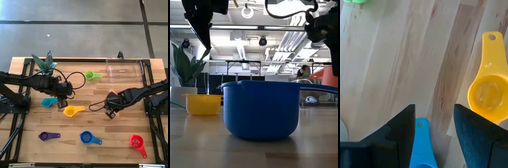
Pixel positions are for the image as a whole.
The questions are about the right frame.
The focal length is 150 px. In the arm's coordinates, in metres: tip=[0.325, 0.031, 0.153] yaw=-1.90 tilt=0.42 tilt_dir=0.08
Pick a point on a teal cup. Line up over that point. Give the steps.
Teal cup: pixel (421, 145)
Going straight down, the gripper lands at: (445, 99)
Error right in the picture ≈ -0.039 m
Error up in the picture ≈ -0.077 m
Picture right, in the arm's axes = (cos(yaw), sin(yaw)) = (cos(-1.90), sin(-1.90)) = (-0.323, -0.946)
Picture up, in the arm's axes = (-sin(yaw), cos(yaw)) = (0.946, -0.323)
Move = error right · picture right + error up · picture up = -0.039 · (-0.323, -0.946) + (-0.077) · (0.946, -0.323) = (-0.060, 0.062) m
Goal = tip + move = (0.325, 0.031) + (-0.060, 0.062) = (0.265, 0.093) m
Distance to move = √((-0.060)² + 0.062²) = 0.086 m
Lined up before the move (within 0.02 m)? 0.086 ≥ 0.02, so no
